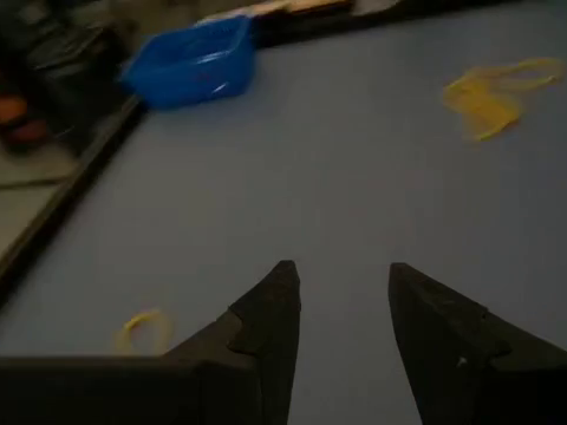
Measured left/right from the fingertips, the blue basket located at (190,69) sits 6.0 inches left.
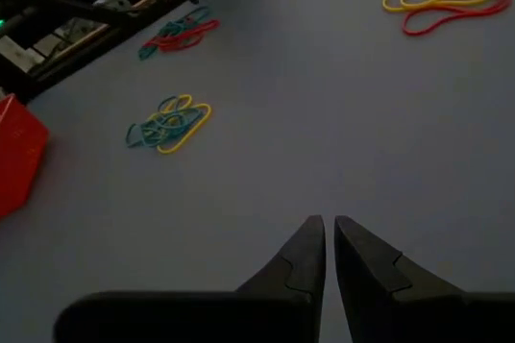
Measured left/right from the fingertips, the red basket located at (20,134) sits 13.7 inches left.
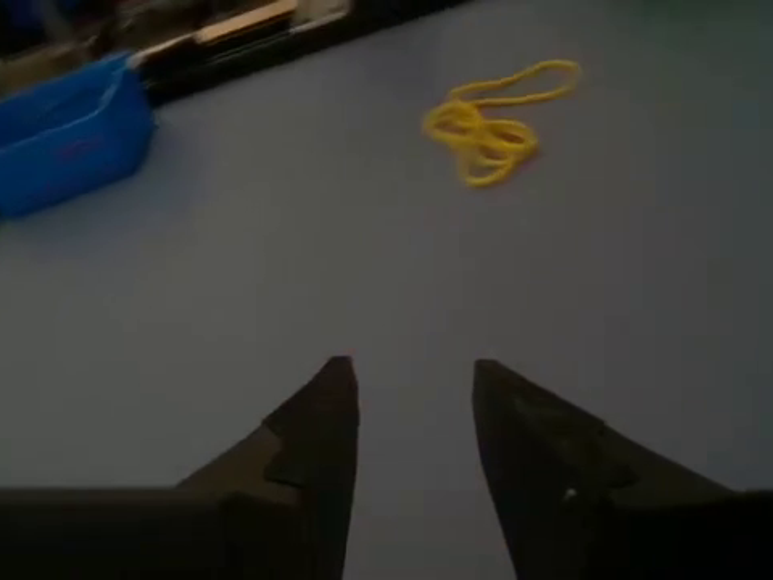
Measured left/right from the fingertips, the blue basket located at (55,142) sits 9.5 inches left.
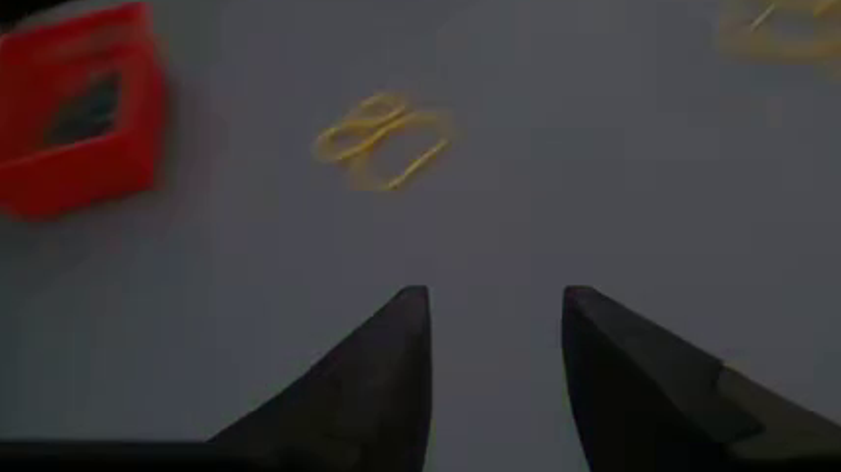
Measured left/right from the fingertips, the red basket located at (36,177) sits 10.0 inches left.
